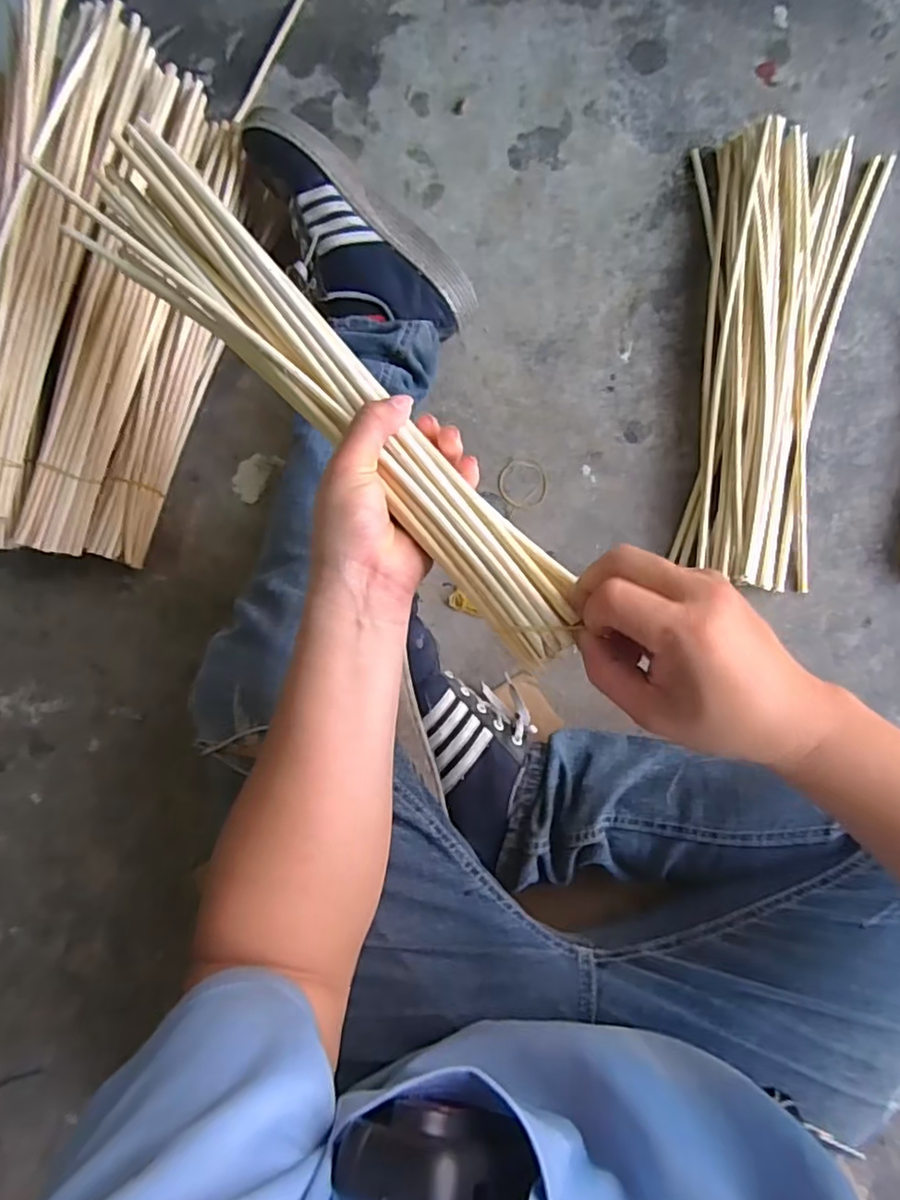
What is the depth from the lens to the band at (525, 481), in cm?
63.6
